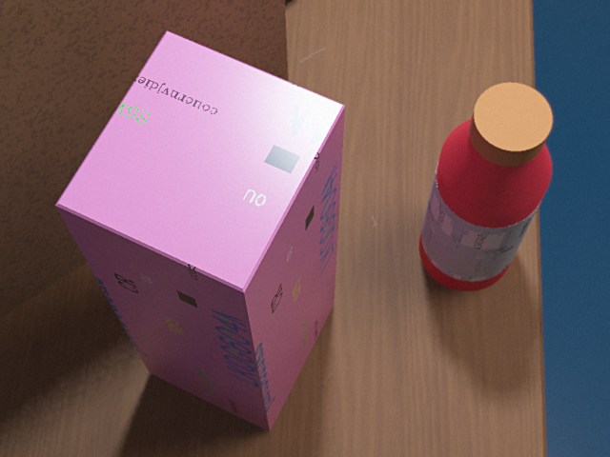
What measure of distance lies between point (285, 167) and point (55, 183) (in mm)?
157

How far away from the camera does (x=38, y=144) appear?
407 millimetres

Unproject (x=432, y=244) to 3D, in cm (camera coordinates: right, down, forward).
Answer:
(6.0, 0.7, 48.4)

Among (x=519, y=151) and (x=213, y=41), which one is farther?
(x=213, y=41)

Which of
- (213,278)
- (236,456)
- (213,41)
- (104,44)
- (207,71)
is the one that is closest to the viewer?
(213,278)

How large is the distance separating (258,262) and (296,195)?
0.081 feet

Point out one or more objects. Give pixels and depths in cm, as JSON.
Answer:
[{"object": "box", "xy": [214, 224], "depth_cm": 31.0}]

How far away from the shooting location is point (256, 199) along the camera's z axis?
31.3cm

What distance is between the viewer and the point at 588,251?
1.28 m

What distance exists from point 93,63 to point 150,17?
2.7 cm

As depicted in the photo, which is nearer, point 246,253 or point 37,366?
point 246,253

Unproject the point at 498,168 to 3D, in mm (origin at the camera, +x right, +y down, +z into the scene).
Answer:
(76, -23, 405)

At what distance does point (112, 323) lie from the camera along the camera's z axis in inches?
19.85

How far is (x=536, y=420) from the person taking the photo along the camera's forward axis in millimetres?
484

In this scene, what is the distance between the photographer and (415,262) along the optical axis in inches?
20.30

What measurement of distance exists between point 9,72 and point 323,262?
143 mm

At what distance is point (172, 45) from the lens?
0.34 meters

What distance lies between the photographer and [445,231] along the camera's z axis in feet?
1.51
